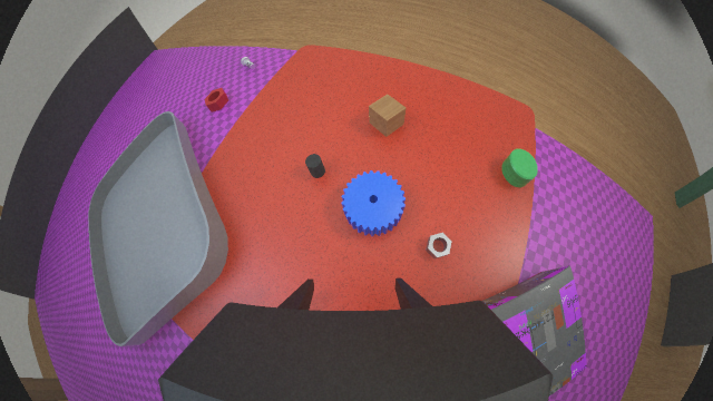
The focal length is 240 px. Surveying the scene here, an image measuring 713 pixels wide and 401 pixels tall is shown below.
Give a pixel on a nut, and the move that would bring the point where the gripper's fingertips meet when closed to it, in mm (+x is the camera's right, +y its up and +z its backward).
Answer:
(445, 245), offset (78, 11, -57)

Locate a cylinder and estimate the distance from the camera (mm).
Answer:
(519, 168), 194 mm

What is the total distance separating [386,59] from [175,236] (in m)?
0.357

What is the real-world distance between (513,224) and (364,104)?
20.9 centimetres

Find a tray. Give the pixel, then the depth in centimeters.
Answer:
[153, 233], 22.2 centimeters

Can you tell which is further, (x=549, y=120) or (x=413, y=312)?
(x=549, y=120)

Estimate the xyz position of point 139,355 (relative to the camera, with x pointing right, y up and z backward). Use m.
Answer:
(-0.284, -0.203, -0.168)

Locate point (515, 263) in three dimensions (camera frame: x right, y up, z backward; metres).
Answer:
(0.150, -0.060, -0.184)

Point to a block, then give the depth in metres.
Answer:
(387, 115), 0.221 metres

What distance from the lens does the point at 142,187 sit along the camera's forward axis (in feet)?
0.822

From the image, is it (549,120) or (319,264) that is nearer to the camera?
(319,264)

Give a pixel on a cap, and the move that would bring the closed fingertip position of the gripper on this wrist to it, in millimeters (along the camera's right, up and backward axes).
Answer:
[315, 165], offset (-36, 83, -75)

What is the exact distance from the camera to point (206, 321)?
0.185 m

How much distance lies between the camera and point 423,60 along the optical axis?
4.129 ft

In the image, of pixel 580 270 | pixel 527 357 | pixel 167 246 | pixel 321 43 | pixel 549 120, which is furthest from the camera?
pixel 321 43

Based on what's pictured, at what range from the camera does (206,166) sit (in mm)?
252

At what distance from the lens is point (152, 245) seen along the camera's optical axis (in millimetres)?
216

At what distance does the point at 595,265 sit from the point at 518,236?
0.131 metres

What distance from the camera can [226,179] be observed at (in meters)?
0.241

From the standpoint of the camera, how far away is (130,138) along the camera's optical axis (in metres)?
0.307

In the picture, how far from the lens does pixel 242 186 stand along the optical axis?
0.774ft

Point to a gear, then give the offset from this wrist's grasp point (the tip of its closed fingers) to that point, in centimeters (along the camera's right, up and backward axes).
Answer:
(369, 211), offset (1.1, 4.2, -5.4)

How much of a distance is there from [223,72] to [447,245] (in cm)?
42.9
